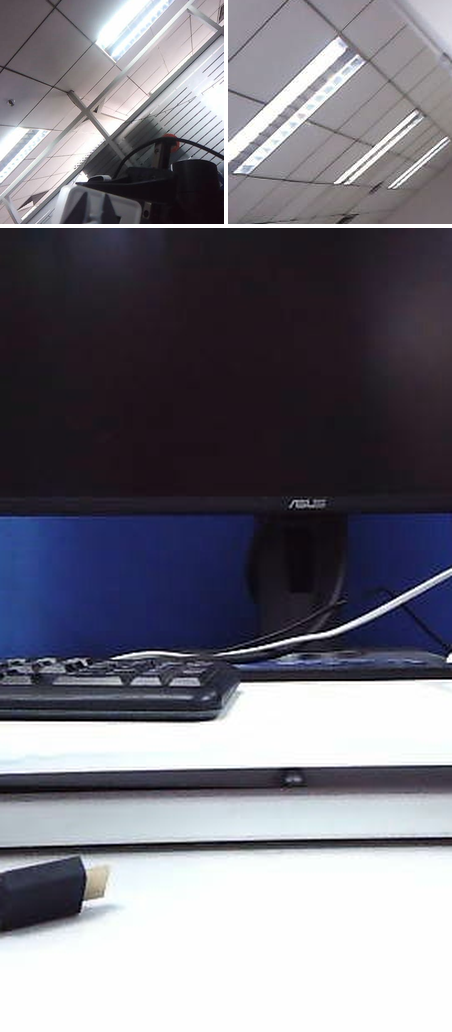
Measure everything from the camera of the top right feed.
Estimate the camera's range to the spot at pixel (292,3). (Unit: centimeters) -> 238.2
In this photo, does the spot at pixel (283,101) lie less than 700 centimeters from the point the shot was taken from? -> Yes
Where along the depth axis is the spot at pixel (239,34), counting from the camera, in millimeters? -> 2326
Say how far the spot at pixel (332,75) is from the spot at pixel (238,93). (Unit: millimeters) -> 681
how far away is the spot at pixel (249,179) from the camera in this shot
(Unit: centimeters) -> 350.1
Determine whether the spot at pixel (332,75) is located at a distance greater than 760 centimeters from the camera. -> No
